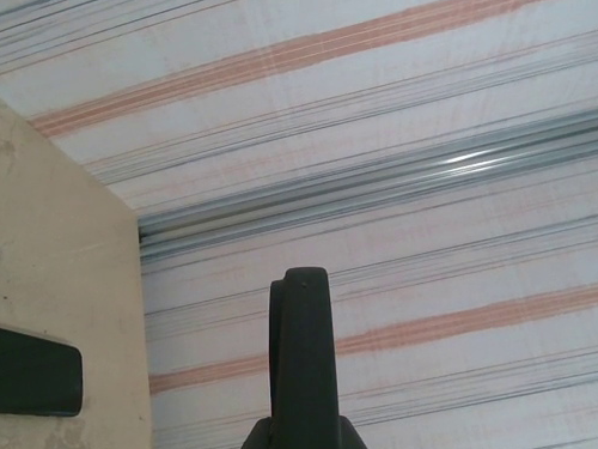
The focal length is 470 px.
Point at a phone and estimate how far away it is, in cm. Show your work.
Location: (10, 371)
Edge pixels: (17, 413), (20, 333)
Span in the image = √((20 − 17)² + (413 − 333)²) = 80 px
Actual span ≈ 7.3 cm
Distance = focal length × actual span ÷ span in the image = 470 × 7.3 ÷ 80 = 42.9 cm
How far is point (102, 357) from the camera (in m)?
0.58
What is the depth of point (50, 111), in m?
0.53
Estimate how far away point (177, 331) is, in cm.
77.8
